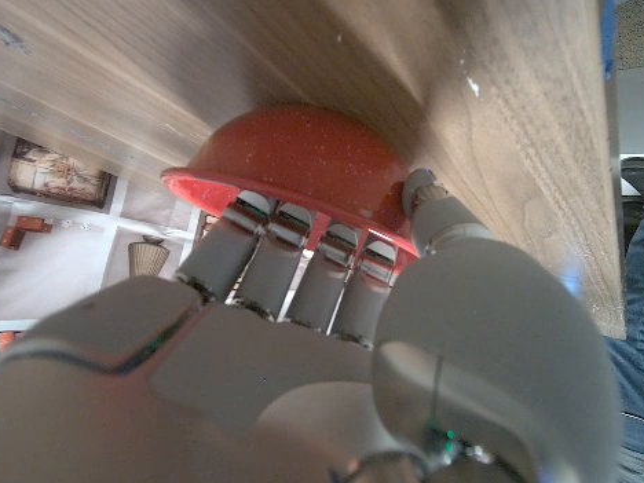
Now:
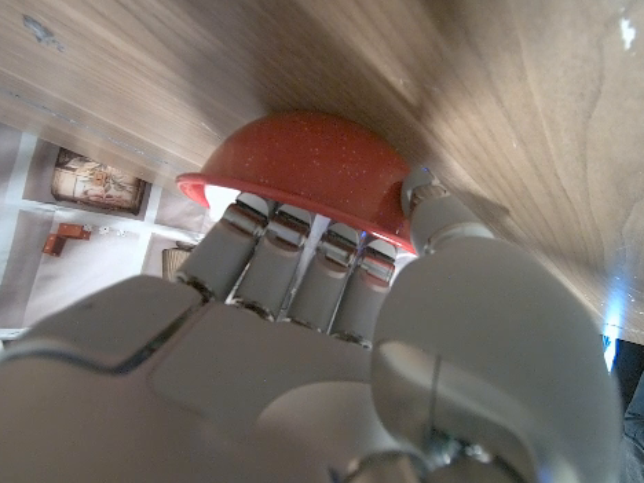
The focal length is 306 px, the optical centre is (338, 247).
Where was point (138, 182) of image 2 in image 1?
[103, 175]
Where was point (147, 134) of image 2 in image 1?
[113, 130]
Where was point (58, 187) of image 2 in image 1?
[16, 179]
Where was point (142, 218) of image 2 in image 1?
[107, 211]
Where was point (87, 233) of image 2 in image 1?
[48, 226]
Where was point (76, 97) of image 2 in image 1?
[39, 93]
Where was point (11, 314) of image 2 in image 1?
out of view
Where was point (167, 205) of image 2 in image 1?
[133, 199]
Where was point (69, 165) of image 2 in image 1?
[28, 156]
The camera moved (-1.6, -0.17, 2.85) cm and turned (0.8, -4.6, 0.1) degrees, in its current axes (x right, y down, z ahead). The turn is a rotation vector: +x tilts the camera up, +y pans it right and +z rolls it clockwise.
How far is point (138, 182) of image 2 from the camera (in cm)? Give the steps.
Same point in image 1: (103, 175)
Lens distortion: small
Corrected for the turn = (103, 175) rotated by (-0.8, 4.6, -0.1) degrees = (140, 184)
Parallax in x = 140 − 138 = 2 px, too small to triangulate
Estimated depth ≈ 59.7 cm
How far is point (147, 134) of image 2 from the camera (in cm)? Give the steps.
Same point in image 1: (113, 130)
Lens distortion: small, but non-square pixels can throw off triangulation
Estimated depth ≈ 28.9 cm
